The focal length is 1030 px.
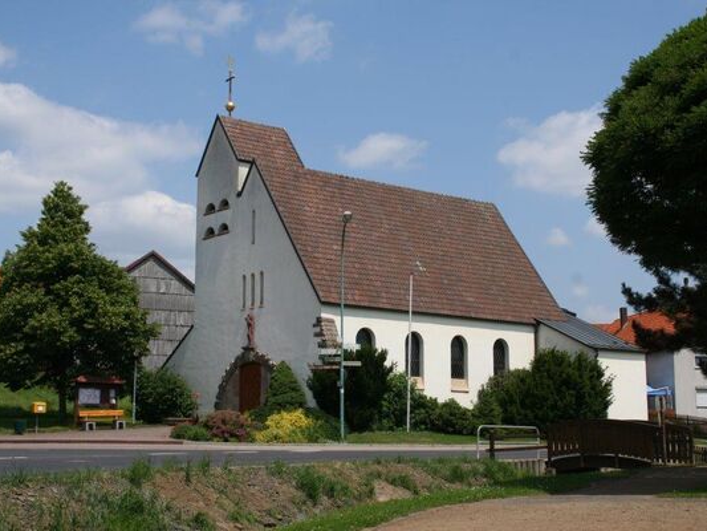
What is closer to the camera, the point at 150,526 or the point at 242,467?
the point at 150,526

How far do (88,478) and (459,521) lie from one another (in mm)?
5806

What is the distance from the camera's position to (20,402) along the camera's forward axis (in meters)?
48.5

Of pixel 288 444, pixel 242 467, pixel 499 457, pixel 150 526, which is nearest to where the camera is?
pixel 150 526

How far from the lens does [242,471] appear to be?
1929 cm

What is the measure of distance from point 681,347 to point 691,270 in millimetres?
3128

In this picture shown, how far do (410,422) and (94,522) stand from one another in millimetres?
26785

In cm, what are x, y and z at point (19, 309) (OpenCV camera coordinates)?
(-1284, 171, 3985)

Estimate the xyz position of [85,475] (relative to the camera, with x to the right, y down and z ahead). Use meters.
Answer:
(-4.20, 3.29, 16.23)

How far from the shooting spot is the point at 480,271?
48.3 metres

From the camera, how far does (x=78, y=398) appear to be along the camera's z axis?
130ft

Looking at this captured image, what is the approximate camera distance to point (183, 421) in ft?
137

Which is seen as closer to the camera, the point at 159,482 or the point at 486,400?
the point at 159,482

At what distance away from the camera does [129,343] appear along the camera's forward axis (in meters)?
42.1

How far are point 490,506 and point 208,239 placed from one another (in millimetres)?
32127

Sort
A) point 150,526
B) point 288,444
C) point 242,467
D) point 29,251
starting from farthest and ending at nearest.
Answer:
1. point 29,251
2. point 288,444
3. point 242,467
4. point 150,526

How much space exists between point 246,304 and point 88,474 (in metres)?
28.4

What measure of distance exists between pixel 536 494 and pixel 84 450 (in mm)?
13212

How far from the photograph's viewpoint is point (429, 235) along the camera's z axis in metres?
48.2

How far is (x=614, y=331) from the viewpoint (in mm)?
75926

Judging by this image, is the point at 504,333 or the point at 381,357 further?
the point at 504,333

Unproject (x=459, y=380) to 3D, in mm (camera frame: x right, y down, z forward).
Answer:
(4624, 4999, 44864)

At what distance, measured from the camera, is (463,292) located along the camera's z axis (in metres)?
46.3
